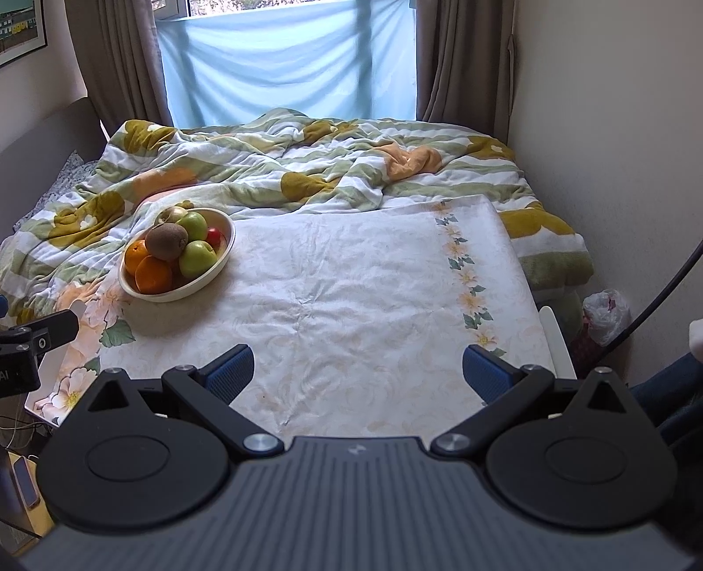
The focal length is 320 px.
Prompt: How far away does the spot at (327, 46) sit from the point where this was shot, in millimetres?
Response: 1295

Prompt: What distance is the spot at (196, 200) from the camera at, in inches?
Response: 33.6

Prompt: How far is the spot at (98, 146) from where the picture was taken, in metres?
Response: 1.241

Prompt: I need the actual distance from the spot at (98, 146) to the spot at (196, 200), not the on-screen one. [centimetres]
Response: 108.4

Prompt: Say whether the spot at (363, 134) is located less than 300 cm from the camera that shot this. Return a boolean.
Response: true

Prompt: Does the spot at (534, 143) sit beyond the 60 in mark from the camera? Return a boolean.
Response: false

